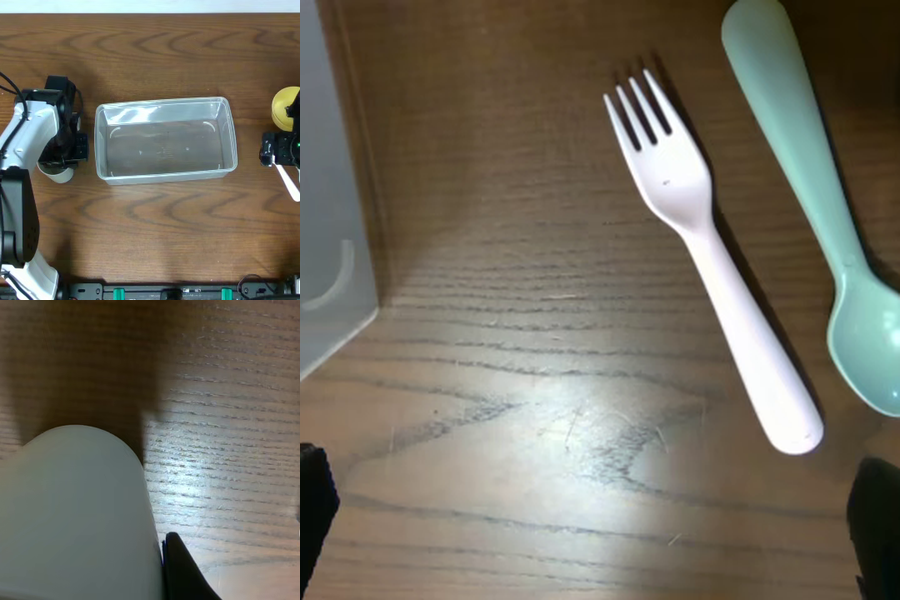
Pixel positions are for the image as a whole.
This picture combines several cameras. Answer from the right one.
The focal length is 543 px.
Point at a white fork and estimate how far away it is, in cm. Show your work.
Location: (712, 266)
Edges: (628, 79), (800, 453)
Size in pixels = √((800 − 628)² + (453 − 79)²) = 412 px
Real size ≈ 16.2 cm
Depth = focal length × real size ÷ size in pixels = 543 × 16.2 ÷ 412 = 21.4 cm
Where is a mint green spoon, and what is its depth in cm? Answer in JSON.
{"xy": [831, 217], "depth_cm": 19.2}
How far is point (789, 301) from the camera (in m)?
0.209
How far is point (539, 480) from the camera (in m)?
0.246
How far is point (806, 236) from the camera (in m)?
0.202
